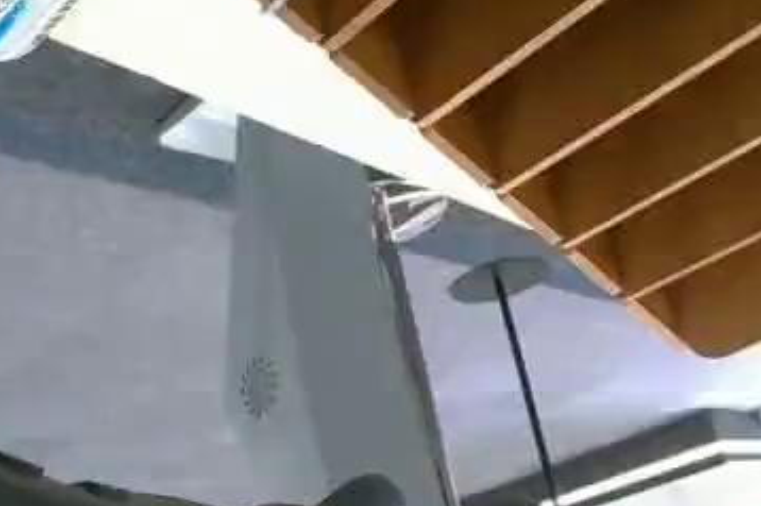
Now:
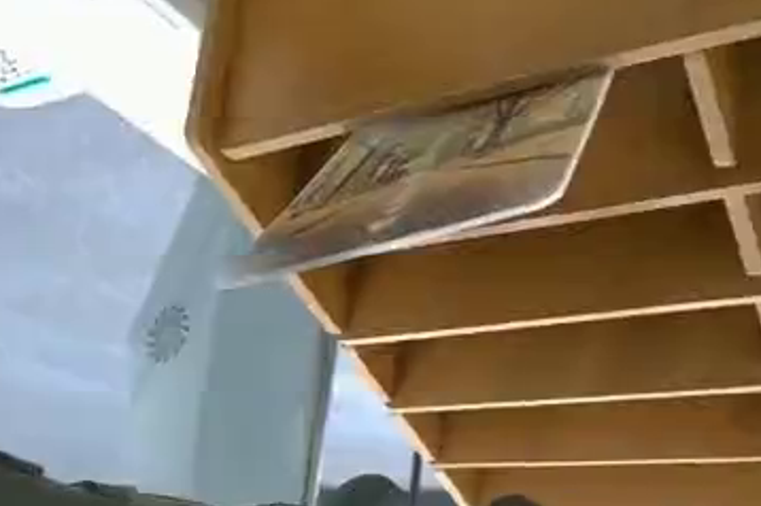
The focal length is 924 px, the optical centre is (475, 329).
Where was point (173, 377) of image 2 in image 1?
[278, 424]
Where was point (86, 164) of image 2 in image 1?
[124, 271]
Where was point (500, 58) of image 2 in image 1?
out of view
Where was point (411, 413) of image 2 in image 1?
[518, 182]
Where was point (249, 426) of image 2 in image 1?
[366, 443]
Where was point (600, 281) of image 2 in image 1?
out of view
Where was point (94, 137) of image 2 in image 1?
[122, 241]
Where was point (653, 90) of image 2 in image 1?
out of view
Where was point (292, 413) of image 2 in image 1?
[401, 418]
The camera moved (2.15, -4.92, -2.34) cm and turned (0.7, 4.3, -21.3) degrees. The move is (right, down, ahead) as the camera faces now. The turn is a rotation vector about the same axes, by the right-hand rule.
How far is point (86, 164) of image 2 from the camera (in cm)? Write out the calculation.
Same point in image 1: (124, 271)
Lens distortion: small
Corrected for the turn = (124, 271) rotated by (-0.7, -4.3, 21.3) degrees = (89, 140)
Shift in y = 140 - 164 = -24 px
Pixels from centre = 140 - 329 = -189 px
Depth = (focal length * move down - pixels from centre * move ahead) / shift = (924 * (-4.92) - (-189) * (-2.34)) / (-24) = (-4546.08 - 442.26) / (-24) = -4988.34 / (-24) = 207.8 cm
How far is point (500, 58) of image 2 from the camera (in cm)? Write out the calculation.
Same point in image 1: out of view, so can't triangulate
Depth by eye: about 15.4 cm
